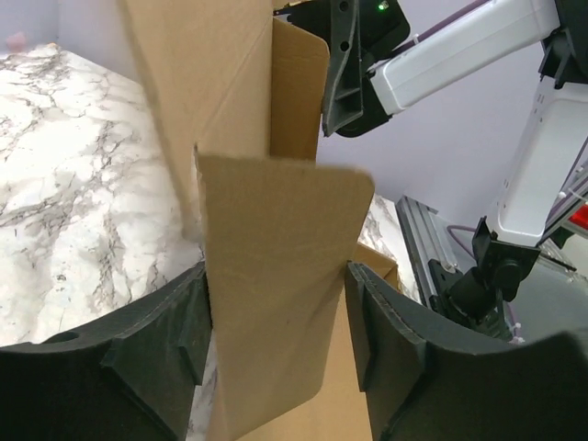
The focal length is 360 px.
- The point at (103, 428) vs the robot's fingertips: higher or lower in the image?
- Lower.
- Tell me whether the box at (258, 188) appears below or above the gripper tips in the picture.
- Above.
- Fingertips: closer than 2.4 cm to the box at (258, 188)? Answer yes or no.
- No.
